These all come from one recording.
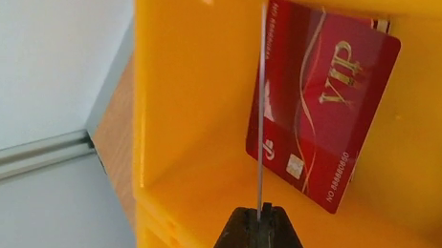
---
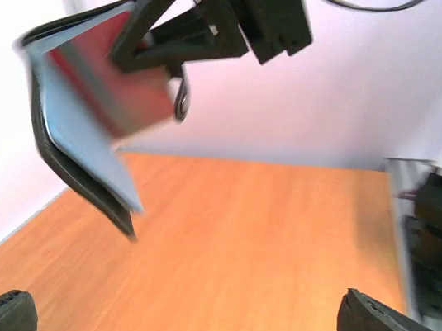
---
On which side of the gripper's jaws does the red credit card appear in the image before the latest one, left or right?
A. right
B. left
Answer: A
